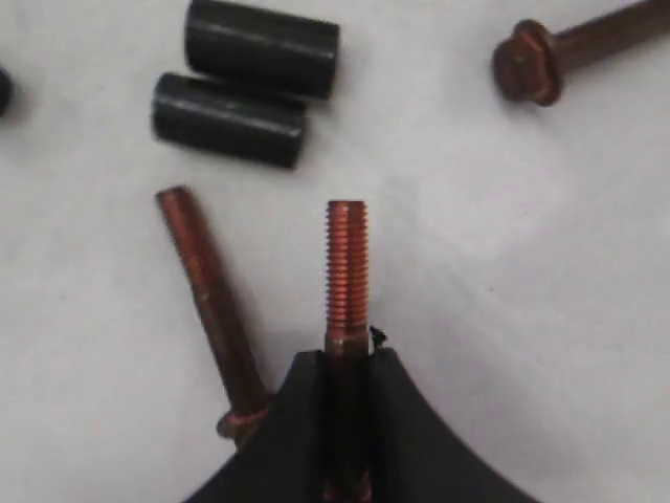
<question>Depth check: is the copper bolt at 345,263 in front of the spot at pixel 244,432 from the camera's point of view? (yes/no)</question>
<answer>yes</answer>
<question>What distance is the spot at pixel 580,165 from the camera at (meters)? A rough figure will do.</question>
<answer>0.15 meters or so.</answer>
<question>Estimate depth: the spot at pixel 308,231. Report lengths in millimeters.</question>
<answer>150 millimeters.</answer>
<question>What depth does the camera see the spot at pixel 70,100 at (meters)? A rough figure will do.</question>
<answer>It's about 0.14 meters away.</answer>
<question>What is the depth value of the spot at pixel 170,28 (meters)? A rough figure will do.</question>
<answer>0.14 meters or so.</answer>
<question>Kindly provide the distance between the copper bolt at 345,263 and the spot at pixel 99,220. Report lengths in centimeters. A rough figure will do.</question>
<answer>I'd say 8 centimeters.</answer>
